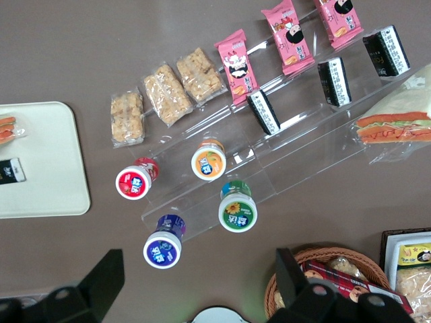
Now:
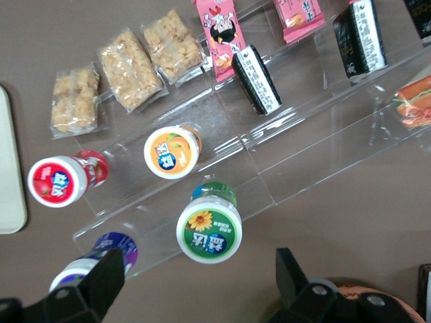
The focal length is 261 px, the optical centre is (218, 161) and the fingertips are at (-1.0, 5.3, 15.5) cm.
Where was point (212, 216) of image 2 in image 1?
[239, 205]
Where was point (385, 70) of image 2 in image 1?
[350, 105]
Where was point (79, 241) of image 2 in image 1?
[145, 220]
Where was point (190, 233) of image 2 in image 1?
[227, 215]
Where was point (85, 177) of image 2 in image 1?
[150, 179]
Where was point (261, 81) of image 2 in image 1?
[267, 114]
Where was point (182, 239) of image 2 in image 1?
[222, 219]
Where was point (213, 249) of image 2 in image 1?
[240, 224]
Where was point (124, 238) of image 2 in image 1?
[177, 218]
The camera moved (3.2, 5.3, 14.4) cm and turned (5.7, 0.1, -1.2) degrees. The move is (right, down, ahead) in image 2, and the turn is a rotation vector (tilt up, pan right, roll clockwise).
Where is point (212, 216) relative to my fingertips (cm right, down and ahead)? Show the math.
Same point in image 1: (239, 205)
Lens distortion: small
Without the rotation = (239, 205) rotated by (-5.7, -0.1, 1.2) degrees = (238, 233)
Disparity in x = 238 - 212 = 26 px
Pixels from centre = 238 - 218 = 20 px
Depth = (focal length * move right - pixels from centre * move ahead) / disparity = (261 * 3.2 - 20 * 14.4) / 26 = (835.2 - 288) / 26 = 547.2 / 26 = 21.0 cm
Right of the camera = (x - centre x) * depth / focal length = (212 - 218) * 21.0 / 261 = -0.5 cm
Down from the camera = (y - centre y) * depth / focal length = (216 - 161) * 21.0 / 261 = 4.4 cm
Offset = (right, down, depth) - fingertips = (-0.5, 4.4, 21.0) - (-1.0, 5.3, 15.5) = (0.5, -0.9, 5.5) cm
Between the fingers? no
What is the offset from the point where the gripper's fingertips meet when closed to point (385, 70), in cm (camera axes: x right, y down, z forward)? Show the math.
Same point in image 1: (350, 105)
Lens distortion: small
Without the rotation = (350, 105) rotated by (-5.7, -0.1, 1.2) degrees = (348, 134)
Disparity in y = 134 - 70 = 64 px
Pixels from centre = 134 - 161 = -27 px
Depth = (focal length * move down - pixels from centre * move ahead) / disparity = (261 * 5.3 - (-27) * 14.4) / 64 = (1383.3 - (-388.8)) / 64 = 1772.1 / 64 = 27.7 cm
Right of the camera ~ 18.0 cm
Down from the camera ~ -9.8 cm
Offset = (right, down, depth) - fingertips = (18.0, -9.8, 27.7) - (-1.0, 5.3, 15.5) = (19.0, -15.1, 12.2) cm
Between the fingers? no
